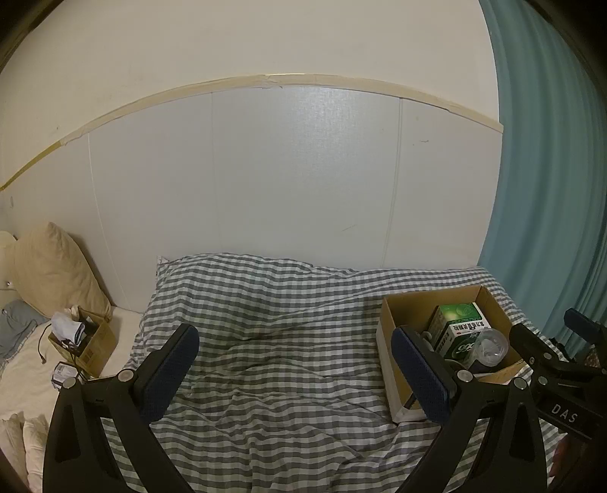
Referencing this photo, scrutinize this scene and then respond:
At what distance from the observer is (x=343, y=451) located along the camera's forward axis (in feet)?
0.63

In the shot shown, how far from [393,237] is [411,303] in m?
0.20

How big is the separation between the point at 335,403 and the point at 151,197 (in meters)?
0.54

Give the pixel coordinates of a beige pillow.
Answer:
[53,269]

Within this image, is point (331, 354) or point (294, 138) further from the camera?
point (294, 138)

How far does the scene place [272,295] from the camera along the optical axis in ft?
1.44

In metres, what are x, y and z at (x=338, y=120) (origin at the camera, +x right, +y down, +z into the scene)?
(0.081, -0.262, 0.383)

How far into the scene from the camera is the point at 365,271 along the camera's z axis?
0.48m

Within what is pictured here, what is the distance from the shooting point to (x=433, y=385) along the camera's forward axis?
0.07m

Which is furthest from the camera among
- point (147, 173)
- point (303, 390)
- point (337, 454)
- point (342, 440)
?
point (147, 173)

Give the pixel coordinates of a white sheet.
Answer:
(27, 379)

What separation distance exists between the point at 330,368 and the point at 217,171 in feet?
1.38

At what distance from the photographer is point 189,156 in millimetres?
414

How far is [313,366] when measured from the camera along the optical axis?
13.94 inches

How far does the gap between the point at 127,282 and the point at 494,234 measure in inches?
42.77

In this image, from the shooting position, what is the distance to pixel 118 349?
46.8 centimetres

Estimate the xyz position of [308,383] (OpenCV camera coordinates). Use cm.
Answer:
(2.0, 19.3, 32.4)

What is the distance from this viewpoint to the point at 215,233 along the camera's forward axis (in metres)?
0.49

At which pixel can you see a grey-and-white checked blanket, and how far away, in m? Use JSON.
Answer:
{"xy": [266, 341], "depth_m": 0.392}

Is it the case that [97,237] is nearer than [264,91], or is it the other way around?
[264,91]

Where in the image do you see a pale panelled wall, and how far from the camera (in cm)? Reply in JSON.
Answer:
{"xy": [266, 171], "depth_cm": 43.2}
